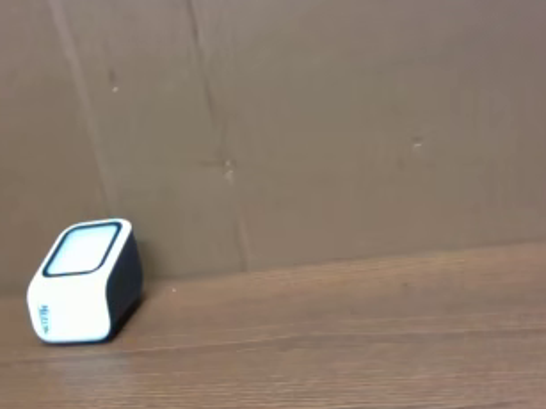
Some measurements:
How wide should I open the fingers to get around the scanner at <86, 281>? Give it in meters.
0.115 m
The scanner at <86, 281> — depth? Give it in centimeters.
55.8 cm
